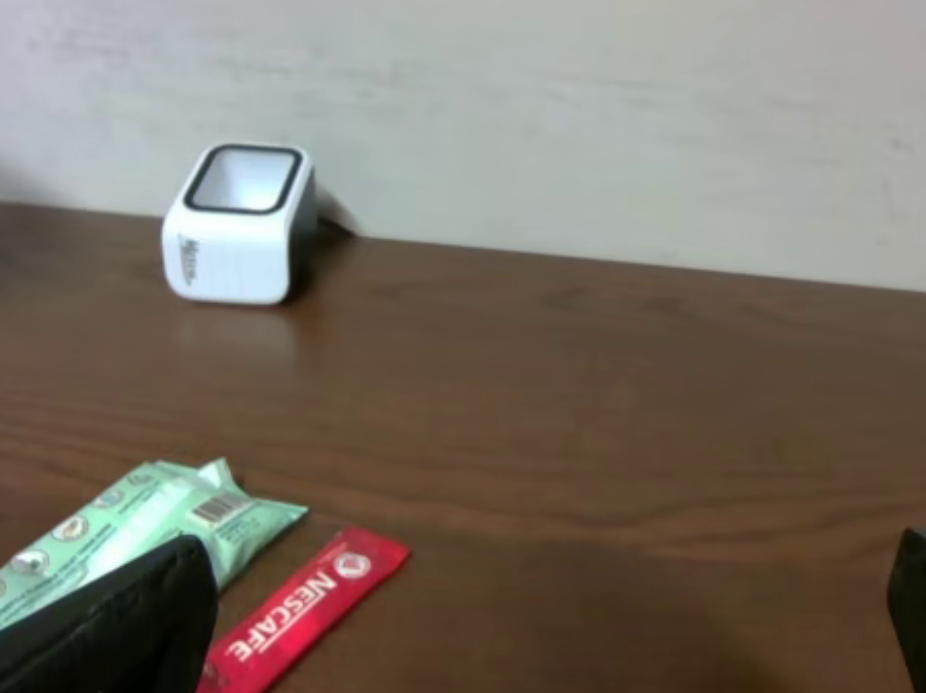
For the fingers to line up with the mint-green pouch, the hand should shift 164 mm left.
The left-right offset of the red packet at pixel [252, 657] with respect to the end effector is 108 mm left.
The forward distance from the fingertips along the tool axis to the red packet is 104 mm.
